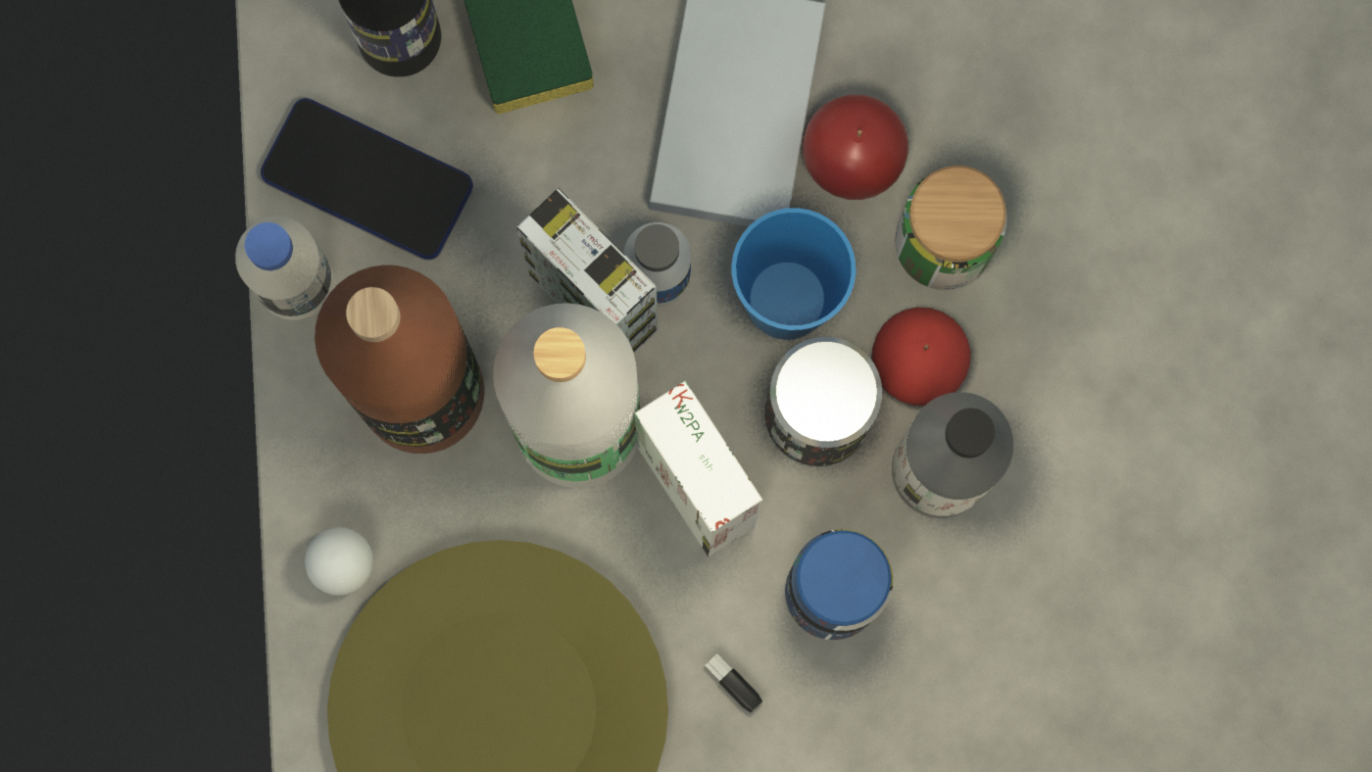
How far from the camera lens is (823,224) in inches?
70.33

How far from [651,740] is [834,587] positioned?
7.56 inches

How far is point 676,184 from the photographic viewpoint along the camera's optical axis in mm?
1869

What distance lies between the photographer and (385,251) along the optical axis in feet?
6.196

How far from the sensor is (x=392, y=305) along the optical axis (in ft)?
5.140

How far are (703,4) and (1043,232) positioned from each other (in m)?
0.289

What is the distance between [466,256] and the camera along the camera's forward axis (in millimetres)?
1888

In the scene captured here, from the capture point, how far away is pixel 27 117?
2766mm

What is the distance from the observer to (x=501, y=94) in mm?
1872

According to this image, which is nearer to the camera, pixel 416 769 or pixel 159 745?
pixel 416 769

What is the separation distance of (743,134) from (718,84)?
0.131 feet

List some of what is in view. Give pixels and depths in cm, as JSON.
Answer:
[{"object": "bottle", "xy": [569, 393], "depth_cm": 159.2}, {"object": "box", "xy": [737, 109], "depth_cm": 187.7}]

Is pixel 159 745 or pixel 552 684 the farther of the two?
pixel 159 745

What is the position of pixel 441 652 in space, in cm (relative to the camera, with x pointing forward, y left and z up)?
(184.2, 16.8, -18.4)

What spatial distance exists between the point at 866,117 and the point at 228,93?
43.87 inches

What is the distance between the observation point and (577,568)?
184.1cm

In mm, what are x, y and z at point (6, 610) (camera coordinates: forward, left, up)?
(2688, 683, -226)
